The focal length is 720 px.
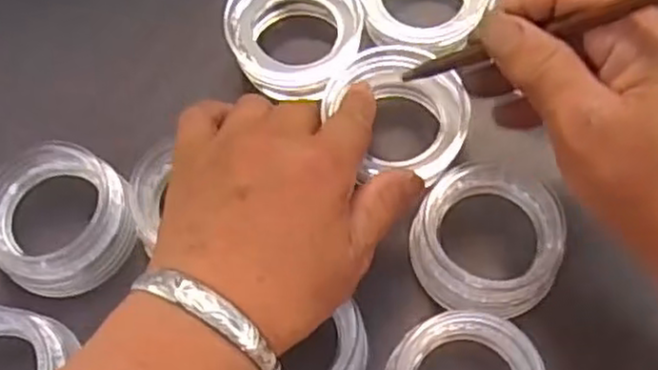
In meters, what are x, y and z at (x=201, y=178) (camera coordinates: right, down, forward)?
(-0.049, -0.002, 0.277)

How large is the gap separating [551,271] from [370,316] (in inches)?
3.28

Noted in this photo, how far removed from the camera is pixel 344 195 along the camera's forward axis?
27.5cm

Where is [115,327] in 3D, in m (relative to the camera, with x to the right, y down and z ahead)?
(-0.070, 0.047, 0.236)

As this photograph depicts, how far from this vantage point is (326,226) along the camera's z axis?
10.46 inches

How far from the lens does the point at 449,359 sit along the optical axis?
0.312m

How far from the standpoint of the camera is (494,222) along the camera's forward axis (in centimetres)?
34.6

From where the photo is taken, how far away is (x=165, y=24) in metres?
0.401

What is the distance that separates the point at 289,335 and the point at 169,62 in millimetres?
194

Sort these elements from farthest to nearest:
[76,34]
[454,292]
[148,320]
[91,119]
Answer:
[76,34] > [91,119] > [454,292] > [148,320]

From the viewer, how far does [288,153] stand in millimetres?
269

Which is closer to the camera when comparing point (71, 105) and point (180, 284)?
point (180, 284)

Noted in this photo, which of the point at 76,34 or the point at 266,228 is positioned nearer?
the point at 266,228

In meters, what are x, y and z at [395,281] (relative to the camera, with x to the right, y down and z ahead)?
(0.031, 0.045, 0.330)

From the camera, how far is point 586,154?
239 millimetres

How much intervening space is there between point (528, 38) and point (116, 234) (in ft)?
0.663

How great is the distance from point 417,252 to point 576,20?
0.414 feet

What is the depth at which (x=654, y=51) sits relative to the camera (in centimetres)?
23.5

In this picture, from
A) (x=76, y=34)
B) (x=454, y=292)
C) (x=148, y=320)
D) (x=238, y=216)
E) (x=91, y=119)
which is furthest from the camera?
(x=76, y=34)

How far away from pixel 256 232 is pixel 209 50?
16.7cm

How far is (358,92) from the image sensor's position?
1.084 ft

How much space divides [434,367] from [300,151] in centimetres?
11.6
